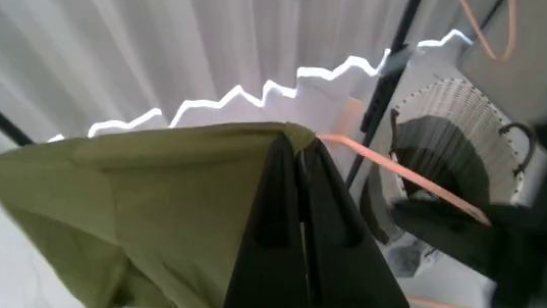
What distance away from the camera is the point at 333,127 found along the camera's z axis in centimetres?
146.4

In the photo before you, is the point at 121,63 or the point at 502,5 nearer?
the point at 121,63

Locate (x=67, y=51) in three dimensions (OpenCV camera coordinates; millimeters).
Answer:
(-692, -345, 1084)

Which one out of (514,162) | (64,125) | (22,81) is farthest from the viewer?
(64,125)

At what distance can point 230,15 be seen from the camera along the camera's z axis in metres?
1.192

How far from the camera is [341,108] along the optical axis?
5.057 ft

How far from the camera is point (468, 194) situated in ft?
3.563

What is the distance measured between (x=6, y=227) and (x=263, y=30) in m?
1.252

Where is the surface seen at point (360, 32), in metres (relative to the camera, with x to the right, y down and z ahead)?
(0.392, -0.551, 1.496)

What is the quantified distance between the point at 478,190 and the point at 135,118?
133.9 centimetres

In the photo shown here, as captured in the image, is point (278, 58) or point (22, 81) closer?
point (22, 81)

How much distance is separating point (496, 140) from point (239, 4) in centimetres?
92.1

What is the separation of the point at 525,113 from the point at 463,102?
0.632 meters

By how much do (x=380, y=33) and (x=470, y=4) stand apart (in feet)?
1.600

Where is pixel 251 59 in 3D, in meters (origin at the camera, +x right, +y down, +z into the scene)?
(-0.094, -0.394, 1.378)

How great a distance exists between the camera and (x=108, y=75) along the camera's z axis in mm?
1217

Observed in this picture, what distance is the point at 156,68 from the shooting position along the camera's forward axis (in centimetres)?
126.4

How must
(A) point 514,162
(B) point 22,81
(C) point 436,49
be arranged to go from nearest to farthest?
1. (A) point 514,162
2. (B) point 22,81
3. (C) point 436,49

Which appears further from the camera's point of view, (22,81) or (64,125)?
(64,125)

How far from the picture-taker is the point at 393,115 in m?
0.871

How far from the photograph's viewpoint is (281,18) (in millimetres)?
1272

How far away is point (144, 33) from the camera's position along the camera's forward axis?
1.129 m

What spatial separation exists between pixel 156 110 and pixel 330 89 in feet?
2.689
